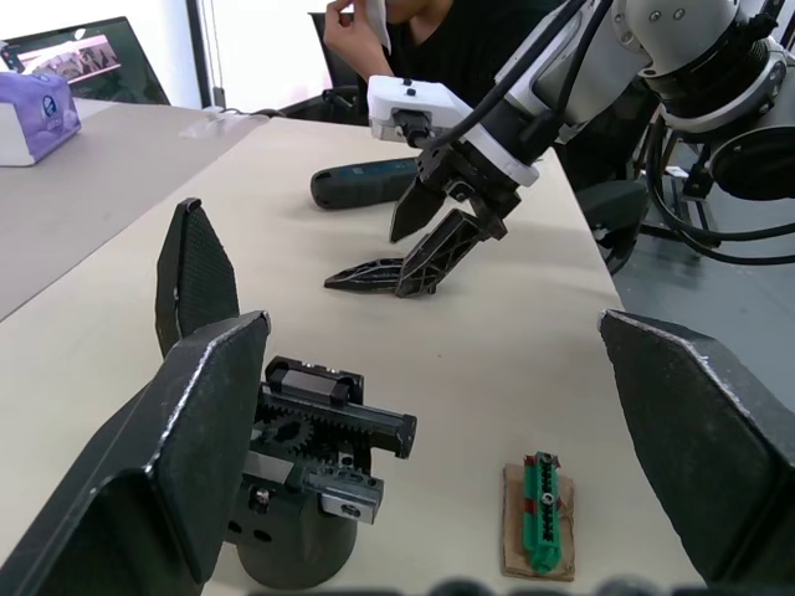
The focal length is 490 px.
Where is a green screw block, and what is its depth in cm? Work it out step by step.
Position in the image: (542, 520)
Edges: (524, 514), (558, 512)
Size in pixels = √((558 - 524)² + (514 - 512)²) = 34 px
True size ≈ 1.3 cm
Depth = focal length · true size / size in pixels = 490 · 1.3 / 34 = 18.7 cm
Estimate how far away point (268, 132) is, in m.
0.67
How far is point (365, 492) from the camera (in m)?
0.14
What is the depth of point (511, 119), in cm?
28.2
